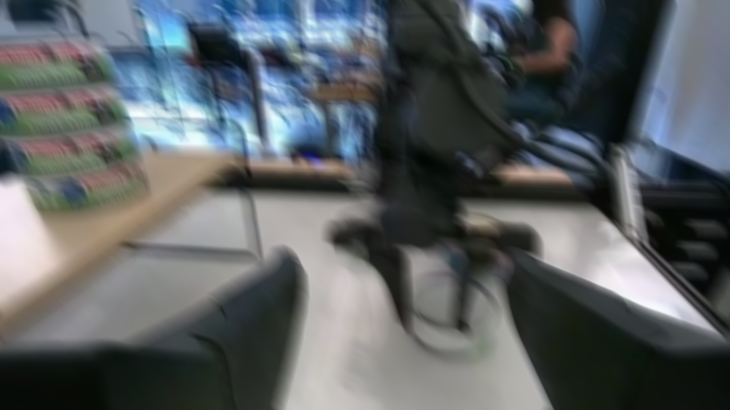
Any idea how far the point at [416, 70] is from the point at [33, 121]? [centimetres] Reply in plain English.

Roughly 29.2cm in a straight line.

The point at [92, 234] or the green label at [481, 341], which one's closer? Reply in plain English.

The point at [92, 234] is in front.

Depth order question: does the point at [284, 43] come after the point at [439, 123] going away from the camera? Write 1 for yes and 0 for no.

1

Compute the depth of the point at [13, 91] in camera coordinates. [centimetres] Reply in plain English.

It's about 24.8cm away.

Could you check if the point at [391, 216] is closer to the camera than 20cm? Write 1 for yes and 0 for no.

0

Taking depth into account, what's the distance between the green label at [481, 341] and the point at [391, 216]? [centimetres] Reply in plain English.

About 16.8cm apart.

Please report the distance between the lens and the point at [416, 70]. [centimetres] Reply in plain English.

About 32.1cm.

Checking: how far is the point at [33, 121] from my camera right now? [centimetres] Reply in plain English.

25.9cm, roughly.

